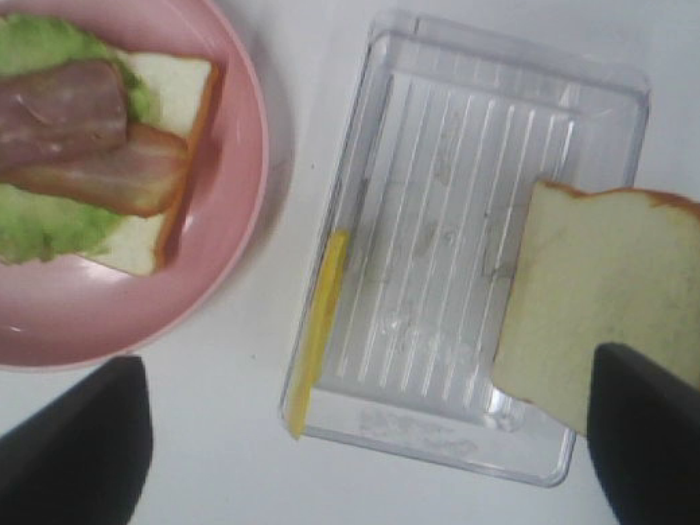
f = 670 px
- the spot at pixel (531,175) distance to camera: 34 centimetres
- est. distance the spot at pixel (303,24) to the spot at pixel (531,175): 14 centimetres
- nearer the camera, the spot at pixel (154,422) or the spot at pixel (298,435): The spot at pixel (298,435)
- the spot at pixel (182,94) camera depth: 31 centimetres
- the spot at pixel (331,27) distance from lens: 34 centimetres
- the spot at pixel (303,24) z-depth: 33 centimetres
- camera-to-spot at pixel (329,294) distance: 27 centimetres
